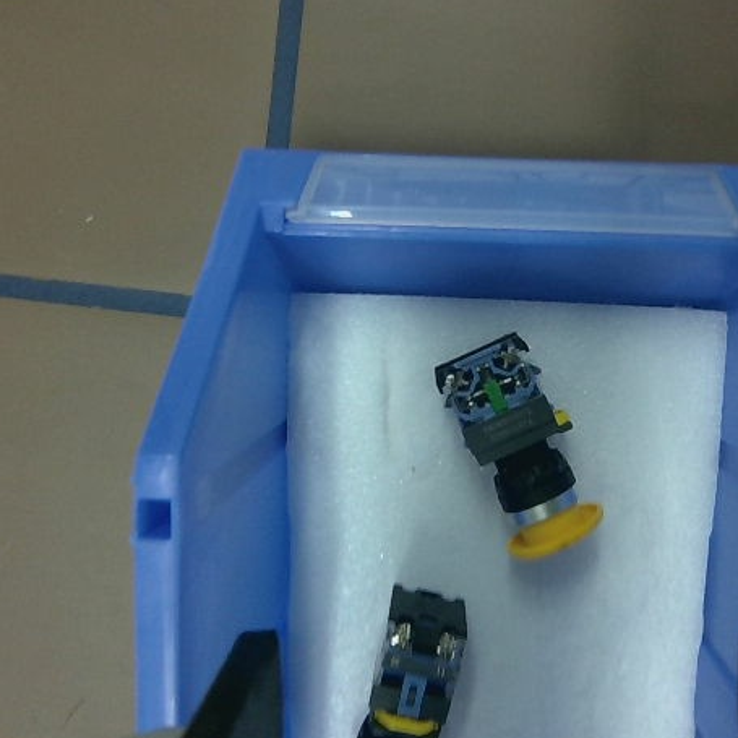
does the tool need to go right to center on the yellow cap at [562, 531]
Yes
